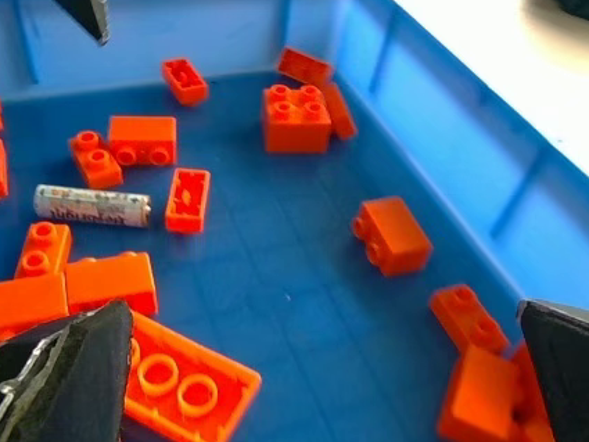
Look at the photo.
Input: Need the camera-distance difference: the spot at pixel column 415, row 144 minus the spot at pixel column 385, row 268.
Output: 5.2 cm.
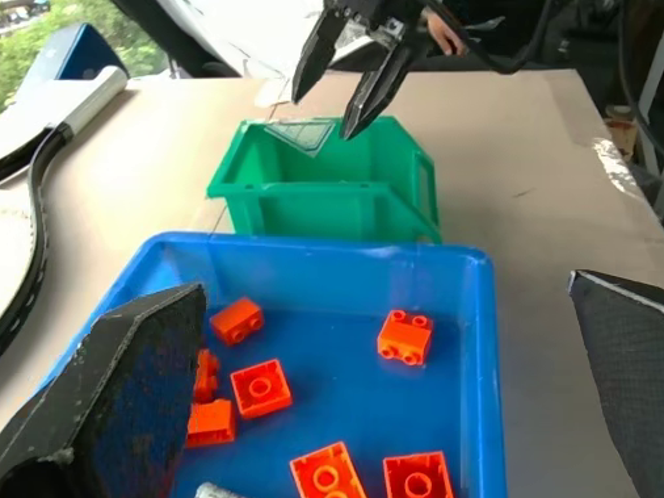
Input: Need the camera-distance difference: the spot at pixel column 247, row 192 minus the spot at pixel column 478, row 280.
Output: 6.5 cm.
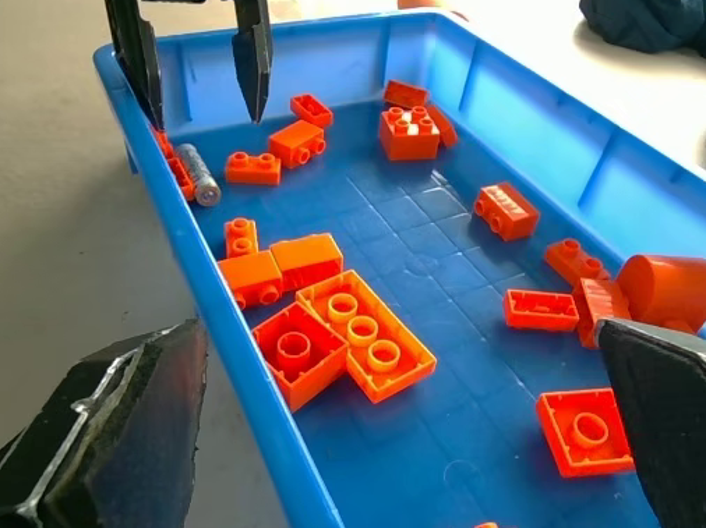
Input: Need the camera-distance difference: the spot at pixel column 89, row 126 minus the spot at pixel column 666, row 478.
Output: 28.4 cm.
